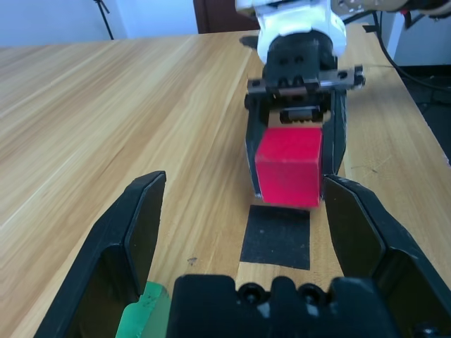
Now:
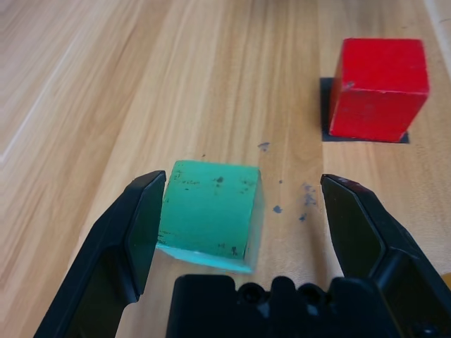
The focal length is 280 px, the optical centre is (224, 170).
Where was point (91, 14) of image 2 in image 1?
[95, 133]
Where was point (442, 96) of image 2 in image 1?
hidden
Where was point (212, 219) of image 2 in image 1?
hidden
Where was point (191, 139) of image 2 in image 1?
hidden
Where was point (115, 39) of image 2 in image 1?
[105, 156]
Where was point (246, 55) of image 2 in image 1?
[200, 180]
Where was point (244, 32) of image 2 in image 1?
[203, 161]
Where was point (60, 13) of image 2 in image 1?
[72, 130]
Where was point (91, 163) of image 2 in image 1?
[49, 261]
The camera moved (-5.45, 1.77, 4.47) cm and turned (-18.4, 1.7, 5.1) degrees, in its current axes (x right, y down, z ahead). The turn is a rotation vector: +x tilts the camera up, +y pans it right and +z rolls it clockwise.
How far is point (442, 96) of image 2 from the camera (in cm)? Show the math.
Same point in image 1: hidden, so can't triangulate
Estimated depth ≈ 18.3 cm
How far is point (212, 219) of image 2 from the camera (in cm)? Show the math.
Same point in image 1: hidden, so can't triangulate
Estimated depth ≈ 11.7 cm
